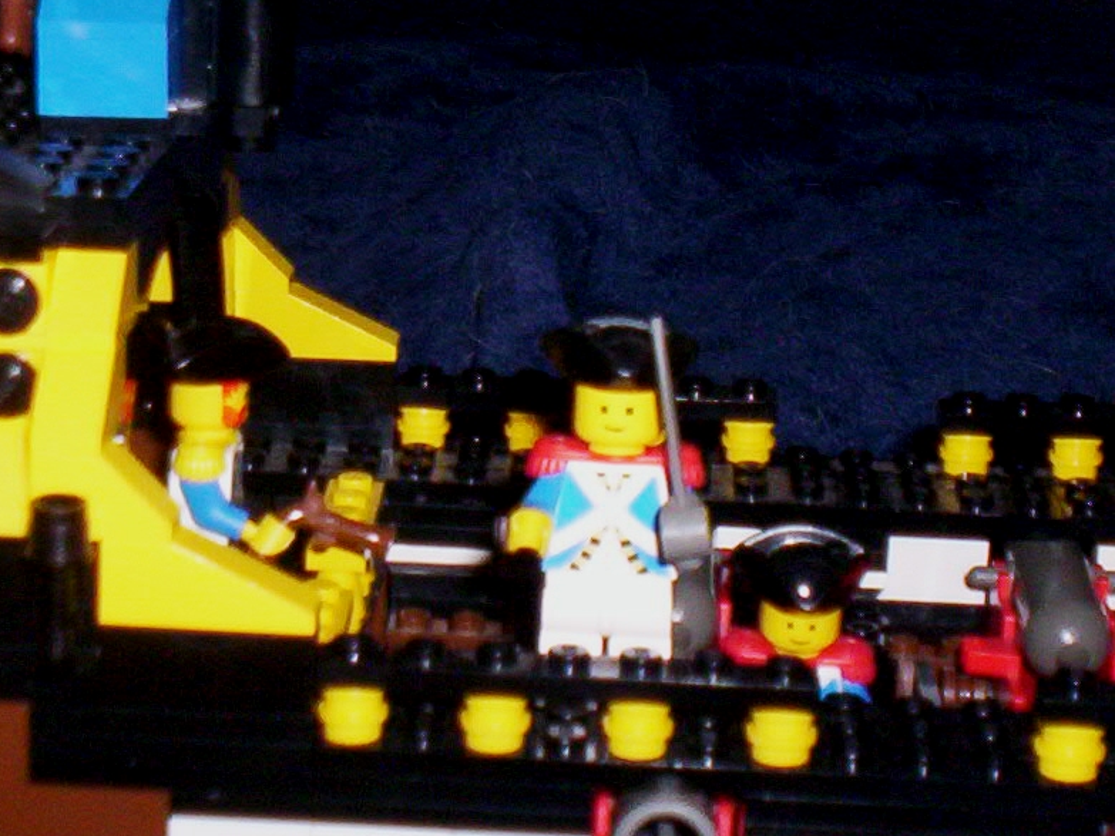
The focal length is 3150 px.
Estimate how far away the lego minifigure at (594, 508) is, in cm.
38.1
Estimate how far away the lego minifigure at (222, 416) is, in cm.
43.1
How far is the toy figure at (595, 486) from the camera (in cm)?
38.1
